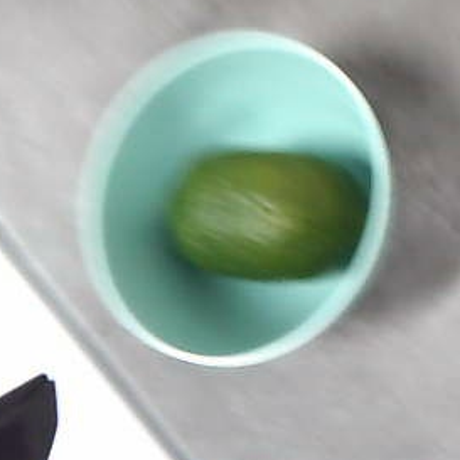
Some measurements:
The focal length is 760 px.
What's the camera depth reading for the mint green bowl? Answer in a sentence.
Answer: The camera sees the mint green bowl at a depth of 302 millimeters.
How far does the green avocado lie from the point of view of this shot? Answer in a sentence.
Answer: Along the camera's viewing axis, the green avocado is 268 millimeters out.
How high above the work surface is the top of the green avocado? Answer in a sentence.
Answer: Measured up from the work surface, the highest point of the green avocado is at 52 millimeters.
